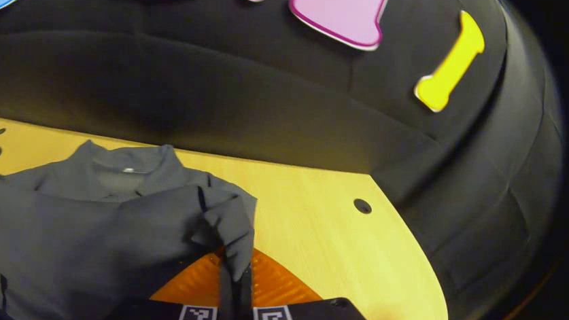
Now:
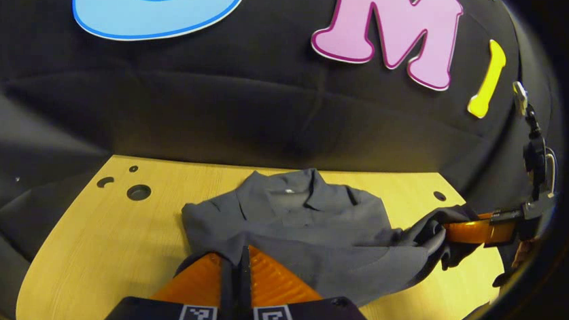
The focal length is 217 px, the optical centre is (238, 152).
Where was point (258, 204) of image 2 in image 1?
[74, 179]
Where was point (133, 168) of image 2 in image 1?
[1, 130]
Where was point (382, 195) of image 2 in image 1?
[265, 193]
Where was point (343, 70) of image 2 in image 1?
[168, 4]
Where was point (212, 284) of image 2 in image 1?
on the gripper
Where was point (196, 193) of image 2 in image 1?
[34, 160]
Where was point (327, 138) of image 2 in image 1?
[168, 104]
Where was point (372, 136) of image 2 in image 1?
[241, 107]
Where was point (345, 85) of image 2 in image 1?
[173, 26]
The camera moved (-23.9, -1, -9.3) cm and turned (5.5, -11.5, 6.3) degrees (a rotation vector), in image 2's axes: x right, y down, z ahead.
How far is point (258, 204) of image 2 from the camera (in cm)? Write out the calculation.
Match in image 1: (74, 179)
Lens distortion: too large to triangulate
Depth by eye ≈ 41.6 cm
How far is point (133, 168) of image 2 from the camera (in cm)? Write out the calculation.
Match in image 1: (1, 130)
Lens distortion: too large to triangulate
Depth by eye ≈ 49.9 cm
